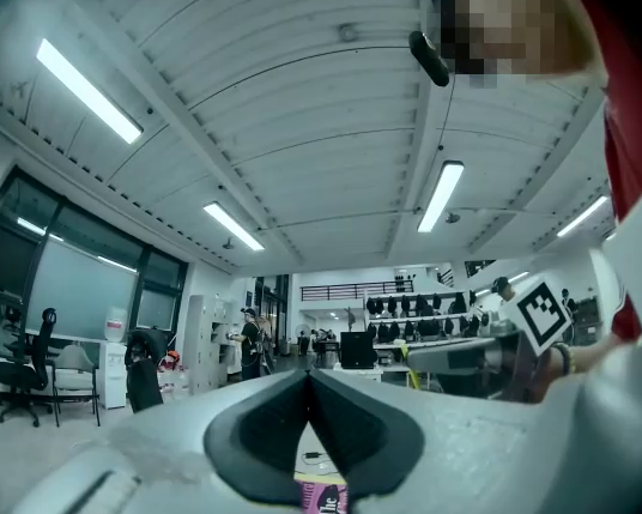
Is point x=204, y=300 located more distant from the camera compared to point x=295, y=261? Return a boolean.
false
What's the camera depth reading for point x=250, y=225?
275 centimetres
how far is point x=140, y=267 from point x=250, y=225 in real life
207 centimetres
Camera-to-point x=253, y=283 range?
443 centimetres
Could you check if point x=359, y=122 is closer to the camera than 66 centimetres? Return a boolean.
false
